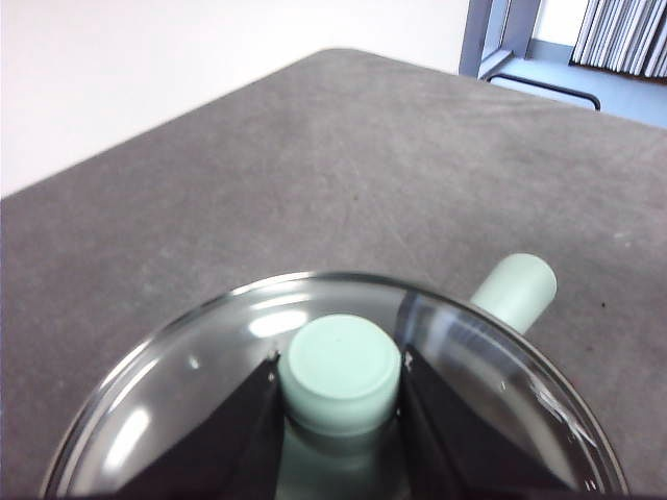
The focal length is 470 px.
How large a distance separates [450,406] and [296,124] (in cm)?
56.1

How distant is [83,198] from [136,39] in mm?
193

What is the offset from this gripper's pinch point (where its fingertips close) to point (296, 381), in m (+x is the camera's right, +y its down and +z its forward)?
(-0.011, -0.001, -0.019)

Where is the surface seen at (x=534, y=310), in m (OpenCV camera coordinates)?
(0.094, 0.030, 0.233)

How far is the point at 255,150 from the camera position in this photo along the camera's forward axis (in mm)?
560

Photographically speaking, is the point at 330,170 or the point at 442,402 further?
the point at 330,170

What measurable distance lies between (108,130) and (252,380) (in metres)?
0.540

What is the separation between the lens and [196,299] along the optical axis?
1.254 ft

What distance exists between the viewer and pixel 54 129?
498mm

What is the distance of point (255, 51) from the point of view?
688mm

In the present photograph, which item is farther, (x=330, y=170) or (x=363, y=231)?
(x=330, y=170)

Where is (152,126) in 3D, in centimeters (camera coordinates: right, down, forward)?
(-23.7, -15.6, 59.7)

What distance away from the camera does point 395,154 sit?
56.1cm

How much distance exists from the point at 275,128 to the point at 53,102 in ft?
0.788

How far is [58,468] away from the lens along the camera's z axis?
0.135 m

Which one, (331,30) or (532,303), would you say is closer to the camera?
(532,303)

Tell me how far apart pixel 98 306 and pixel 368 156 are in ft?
1.070

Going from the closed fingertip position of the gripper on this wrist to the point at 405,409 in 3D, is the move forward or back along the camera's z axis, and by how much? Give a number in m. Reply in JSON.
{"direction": "back", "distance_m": 0.025}

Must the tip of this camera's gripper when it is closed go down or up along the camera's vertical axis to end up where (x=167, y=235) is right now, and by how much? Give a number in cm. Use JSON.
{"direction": "up", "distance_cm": 4.3}

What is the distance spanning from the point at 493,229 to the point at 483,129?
208 millimetres

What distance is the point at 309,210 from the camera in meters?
0.474

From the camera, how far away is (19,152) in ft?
1.570

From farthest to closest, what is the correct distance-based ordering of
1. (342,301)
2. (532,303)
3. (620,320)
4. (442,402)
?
(620,320), (532,303), (342,301), (442,402)

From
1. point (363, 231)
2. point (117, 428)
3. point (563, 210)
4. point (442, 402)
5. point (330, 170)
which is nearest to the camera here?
point (442, 402)

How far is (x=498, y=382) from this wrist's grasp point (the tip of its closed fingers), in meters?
0.063

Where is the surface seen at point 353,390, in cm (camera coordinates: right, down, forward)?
(0.3, 3.0, 10.2)

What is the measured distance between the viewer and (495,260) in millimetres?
423
